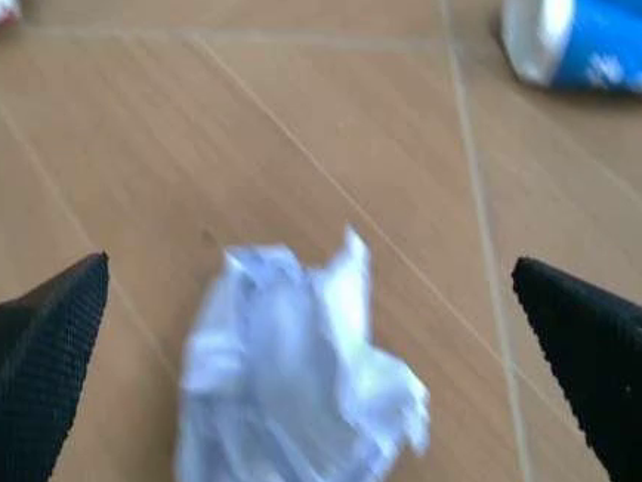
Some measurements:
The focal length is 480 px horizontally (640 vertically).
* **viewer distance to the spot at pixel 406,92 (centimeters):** 37.5
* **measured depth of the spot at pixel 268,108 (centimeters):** 35.5
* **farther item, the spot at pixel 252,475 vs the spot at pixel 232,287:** spot at pixel 232,287
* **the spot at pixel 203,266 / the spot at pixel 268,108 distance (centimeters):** 10.9
